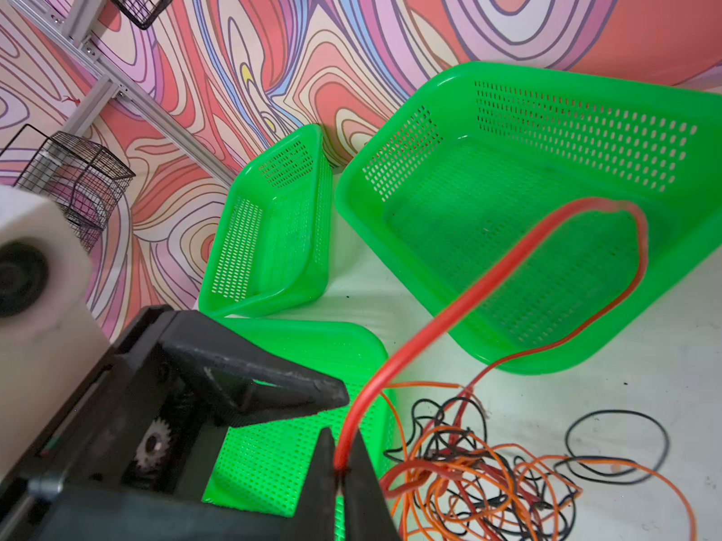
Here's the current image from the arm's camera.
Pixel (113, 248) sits 25.5 in from the camera.
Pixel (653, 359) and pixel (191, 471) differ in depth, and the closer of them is pixel (191, 471).
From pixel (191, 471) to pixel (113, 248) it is 28.7 in.
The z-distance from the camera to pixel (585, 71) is 16.3 in.
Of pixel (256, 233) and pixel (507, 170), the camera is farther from pixel (256, 233).
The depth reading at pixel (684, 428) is 10.2 in.
